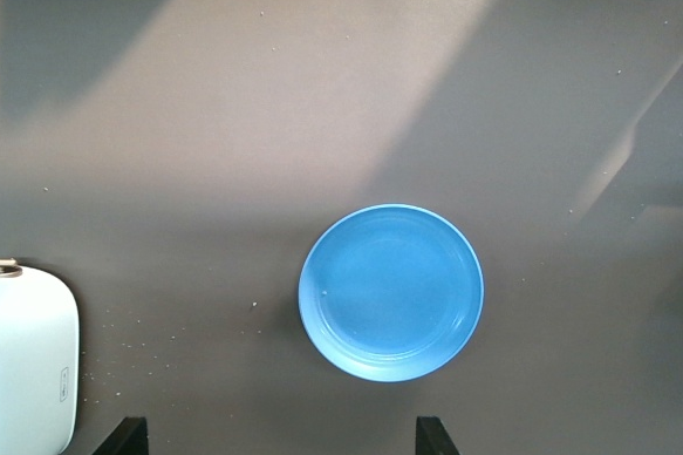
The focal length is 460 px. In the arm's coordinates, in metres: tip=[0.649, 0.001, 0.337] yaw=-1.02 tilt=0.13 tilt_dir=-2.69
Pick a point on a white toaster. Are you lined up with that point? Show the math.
White toaster: pixel (5, 317)
Going straight down, the gripper lands at: (306, 242)
Offset right in the picture ≈ -0.263 m
Offset up in the picture ≈ -0.039 m
Picture right, in the arm's axes = (cos(yaw), sin(yaw)) = (cos(-1.02), sin(-1.02)) = (0.523, -0.852)
Picture up, in the arm's axes = (-sin(yaw), cos(yaw)) = (0.852, 0.523)
Move = offset right × picture right + offset up × picture up = -0.263 × (0.523, -0.852) + (-0.039) × (0.852, 0.523) = (-0.171, 0.204) m
Goal = tip + move = (0.649, 0.001) + (-0.171, 0.204) = (0.478, 0.205) m
Length of the move = √((-0.171)² + 0.204²) = 0.266 m
Lined up (within 0.02 m)? 0.266 ≥ 0.02, so no
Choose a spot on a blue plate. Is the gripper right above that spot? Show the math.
Blue plate: pixel (390, 291)
Going straight down, the gripper lands at: (306, 242)
Offset right in the picture ≈ 0.093 m
Offset up in the picture ≈ -0.056 m
Picture right, in the arm's axes = (cos(yaw), sin(yaw)) = (cos(-1.02), sin(-1.02)) = (0.523, -0.852)
Picture up, in the arm's axes = (-sin(yaw), cos(yaw)) = (0.852, 0.523)
Move = offset right × picture right + offset up × picture up = 0.093 × (0.523, -0.852) + (-0.056) × (0.852, 0.523) = (0.001, -0.109) m
Goal = tip + move = (0.649, 0.001) + (0.001, -0.109) = (0.650, -0.108) m
Length of the move = √(0.001² + (-0.109)²) = 0.109 m
Lined up (within 0.02 m)? 0.109 ≥ 0.02, so no
